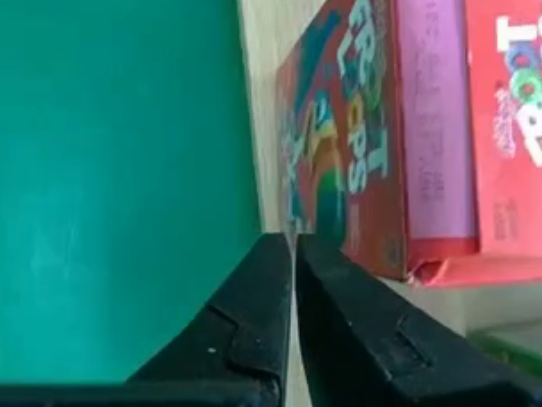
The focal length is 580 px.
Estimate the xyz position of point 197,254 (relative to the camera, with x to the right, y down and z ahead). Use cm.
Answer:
(-3.3, 2.2, 26.2)

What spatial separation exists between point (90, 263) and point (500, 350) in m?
0.168

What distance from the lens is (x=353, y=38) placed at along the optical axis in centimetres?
13.4

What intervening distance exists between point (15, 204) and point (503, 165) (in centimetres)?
20.9

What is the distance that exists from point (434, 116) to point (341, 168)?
40 millimetres

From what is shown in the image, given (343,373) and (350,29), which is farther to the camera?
(350,29)

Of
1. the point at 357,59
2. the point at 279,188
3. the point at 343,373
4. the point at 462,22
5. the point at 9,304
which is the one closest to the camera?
the point at 343,373

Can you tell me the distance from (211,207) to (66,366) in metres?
0.092

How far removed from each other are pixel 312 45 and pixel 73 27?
5.47 inches

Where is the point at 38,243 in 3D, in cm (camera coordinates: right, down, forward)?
(-10.2, 1.7, 25.1)

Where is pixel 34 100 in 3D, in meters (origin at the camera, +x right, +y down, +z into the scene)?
(-0.106, -0.046, 0.253)

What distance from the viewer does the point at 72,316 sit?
252mm

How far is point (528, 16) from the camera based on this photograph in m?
0.112

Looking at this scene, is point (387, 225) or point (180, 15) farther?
point (180, 15)

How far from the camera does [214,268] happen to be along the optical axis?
0.263 meters

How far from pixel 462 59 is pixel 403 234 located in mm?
35

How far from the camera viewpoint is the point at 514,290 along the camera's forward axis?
0.239m

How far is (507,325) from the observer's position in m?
0.238

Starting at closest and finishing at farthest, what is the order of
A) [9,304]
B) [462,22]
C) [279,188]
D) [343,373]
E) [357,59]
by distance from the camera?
[343,373], [462,22], [357,59], [279,188], [9,304]

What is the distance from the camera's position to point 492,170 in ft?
0.358

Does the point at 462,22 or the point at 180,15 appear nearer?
the point at 462,22

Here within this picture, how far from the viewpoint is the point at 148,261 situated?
25.8cm

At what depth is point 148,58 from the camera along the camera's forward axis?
26.2 centimetres
